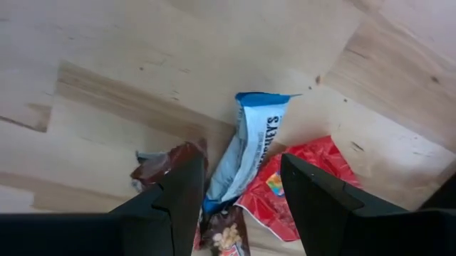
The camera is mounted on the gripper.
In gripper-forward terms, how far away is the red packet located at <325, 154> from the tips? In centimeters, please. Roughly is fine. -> Approx. 4 centimeters.
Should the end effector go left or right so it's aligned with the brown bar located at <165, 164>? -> Left.
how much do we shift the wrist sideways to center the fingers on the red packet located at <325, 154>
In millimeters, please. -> Right by 54 millimeters.
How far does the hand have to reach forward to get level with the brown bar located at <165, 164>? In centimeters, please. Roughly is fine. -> Approx. 1 centimeter.
